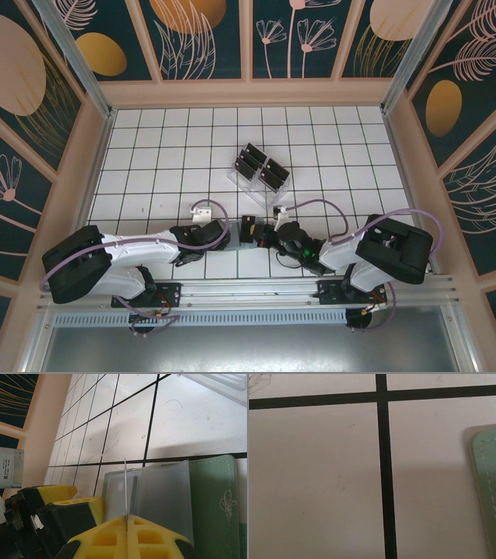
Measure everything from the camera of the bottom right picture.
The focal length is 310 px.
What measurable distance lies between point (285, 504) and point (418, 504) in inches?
1.78

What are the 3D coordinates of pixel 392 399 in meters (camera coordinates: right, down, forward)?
(0.007, -0.024, 0.108)

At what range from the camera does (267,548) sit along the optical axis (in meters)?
0.106

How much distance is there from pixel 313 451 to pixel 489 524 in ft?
0.212

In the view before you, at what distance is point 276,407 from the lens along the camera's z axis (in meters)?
0.110

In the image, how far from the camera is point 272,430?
10.9 centimetres

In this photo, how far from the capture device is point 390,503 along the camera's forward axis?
106 mm

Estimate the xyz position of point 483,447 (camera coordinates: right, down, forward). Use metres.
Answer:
(0.039, -0.007, 0.106)

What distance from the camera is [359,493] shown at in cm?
10.7

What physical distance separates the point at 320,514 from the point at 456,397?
0.205 ft

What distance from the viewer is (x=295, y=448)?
0.108m

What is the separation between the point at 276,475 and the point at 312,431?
0.020 meters

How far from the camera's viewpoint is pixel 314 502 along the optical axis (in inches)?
4.21

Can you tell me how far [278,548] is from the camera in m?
0.106

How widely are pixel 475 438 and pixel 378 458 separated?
3.5 cm

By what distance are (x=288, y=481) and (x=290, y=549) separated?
0.076ft

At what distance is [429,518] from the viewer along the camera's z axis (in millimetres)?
105

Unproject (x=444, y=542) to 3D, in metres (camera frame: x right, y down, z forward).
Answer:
(0.024, 0.025, 0.104)
